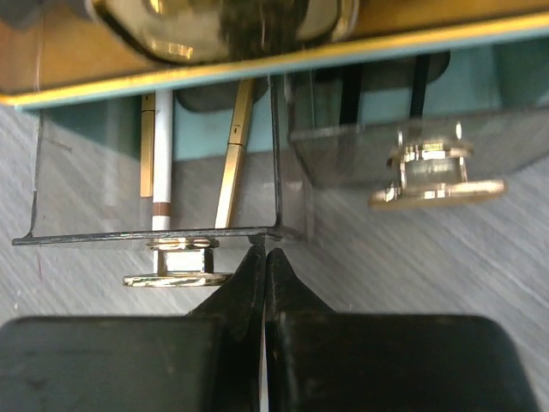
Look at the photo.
What distance is the surface at (481, 99) from the camera at? Report lengths in cm. A rough figure will do.
=> Maybe 15 centimetres.
What distance is the surface at (228, 72) from the camera at? Report lengths in cm. A rough figure will do.
=> Maybe 9 centimetres.
What distance is the surface at (63, 80) from the camera at? Report lengths in cm. A rough figure will do.
=> Maybe 10 centimetres.
What distance is the surface at (479, 99) from the camera at? Report lengths in cm. A rough figure will do.
=> Maybe 15 centimetres.
What distance is the surface at (521, 225) from the camera at? Report lengths in cm. A rough figure will do.
=> Maybe 14 centimetres.
What distance is the surface at (202, 75) from the camera at? Report lengths in cm. A rough figure will do.
=> Maybe 9 centimetres.
